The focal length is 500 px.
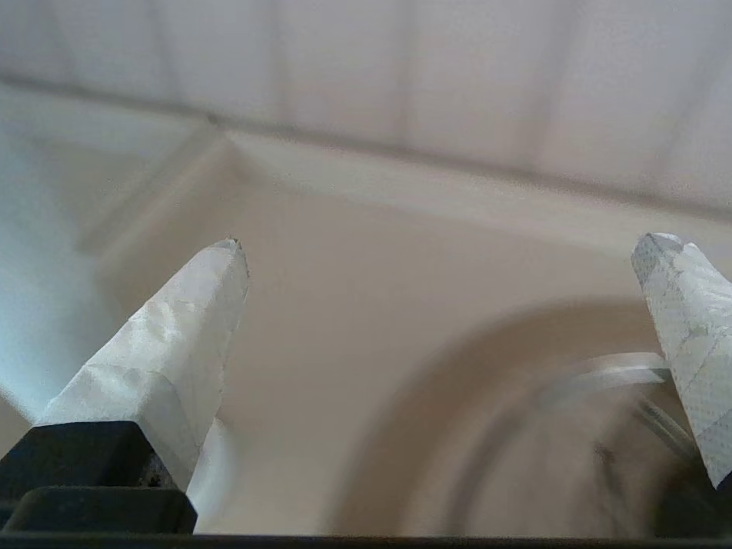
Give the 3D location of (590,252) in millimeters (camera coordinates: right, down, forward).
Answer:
(139, -14, 300)

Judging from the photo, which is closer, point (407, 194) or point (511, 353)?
point (511, 353)

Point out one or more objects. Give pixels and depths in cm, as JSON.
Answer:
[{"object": "blurred flange", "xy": [396, 398], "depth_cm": 22.9}]

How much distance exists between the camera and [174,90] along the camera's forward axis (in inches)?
14.64

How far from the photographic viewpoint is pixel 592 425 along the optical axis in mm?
215

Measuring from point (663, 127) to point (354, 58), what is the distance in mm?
189

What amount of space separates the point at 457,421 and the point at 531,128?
0.19 meters

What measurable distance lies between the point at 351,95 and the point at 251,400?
0.675ft

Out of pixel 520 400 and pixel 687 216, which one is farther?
pixel 687 216

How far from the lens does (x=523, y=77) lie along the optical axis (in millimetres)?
286

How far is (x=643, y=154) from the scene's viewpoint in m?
0.29

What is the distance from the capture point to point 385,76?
1.029ft

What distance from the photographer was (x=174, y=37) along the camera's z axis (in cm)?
34.4

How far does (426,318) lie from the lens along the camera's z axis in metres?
0.27

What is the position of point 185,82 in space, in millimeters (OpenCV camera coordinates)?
(-127, -136, 364)

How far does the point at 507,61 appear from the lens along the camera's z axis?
11.16 inches

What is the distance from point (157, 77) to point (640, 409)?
1.229ft
